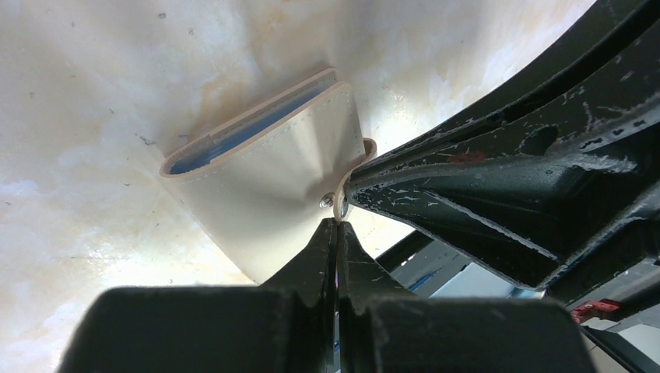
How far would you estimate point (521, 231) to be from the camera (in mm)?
108

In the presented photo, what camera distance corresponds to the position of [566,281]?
105mm

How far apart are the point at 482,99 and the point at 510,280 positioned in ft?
0.218

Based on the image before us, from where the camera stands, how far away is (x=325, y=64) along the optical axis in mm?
135

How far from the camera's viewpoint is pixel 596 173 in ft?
0.300

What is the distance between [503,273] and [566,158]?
60 millimetres

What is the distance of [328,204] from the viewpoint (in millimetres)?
152

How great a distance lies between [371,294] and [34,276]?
0.404 feet

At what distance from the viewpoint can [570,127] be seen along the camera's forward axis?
7.5cm

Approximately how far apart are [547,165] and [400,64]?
96 mm

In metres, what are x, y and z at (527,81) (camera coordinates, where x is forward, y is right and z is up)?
(0.097, 0.056, 0.031)

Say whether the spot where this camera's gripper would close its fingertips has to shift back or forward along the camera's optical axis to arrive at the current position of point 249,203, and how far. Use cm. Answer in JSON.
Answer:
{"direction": "back", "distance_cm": 1.9}

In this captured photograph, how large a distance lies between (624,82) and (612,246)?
0.145ft

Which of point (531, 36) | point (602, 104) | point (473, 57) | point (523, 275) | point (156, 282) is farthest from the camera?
point (531, 36)

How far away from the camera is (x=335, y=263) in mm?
99

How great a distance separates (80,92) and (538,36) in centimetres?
24.4

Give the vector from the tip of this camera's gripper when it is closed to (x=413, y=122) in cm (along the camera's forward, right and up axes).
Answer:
(4.1, 4.4, 5.6)

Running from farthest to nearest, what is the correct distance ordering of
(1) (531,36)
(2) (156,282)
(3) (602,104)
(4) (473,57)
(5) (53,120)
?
1. (1) (531,36)
2. (4) (473,57)
3. (2) (156,282)
4. (5) (53,120)
5. (3) (602,104)

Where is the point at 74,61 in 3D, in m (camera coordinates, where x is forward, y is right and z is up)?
(0.089, -0.070, 0.034)

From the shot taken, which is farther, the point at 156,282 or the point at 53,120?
the point at 156,282

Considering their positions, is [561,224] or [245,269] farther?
[245,269]

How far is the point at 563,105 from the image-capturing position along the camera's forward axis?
8.0cm

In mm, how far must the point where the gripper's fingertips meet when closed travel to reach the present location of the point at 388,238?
119

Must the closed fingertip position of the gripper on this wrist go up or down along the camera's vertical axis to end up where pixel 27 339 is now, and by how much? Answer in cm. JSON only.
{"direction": "down", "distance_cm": 4.1}

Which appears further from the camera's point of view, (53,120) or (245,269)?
(245,269)

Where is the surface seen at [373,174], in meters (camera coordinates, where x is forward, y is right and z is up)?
(0.129, 0.014, 0.005)

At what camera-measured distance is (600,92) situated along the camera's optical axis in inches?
2.85
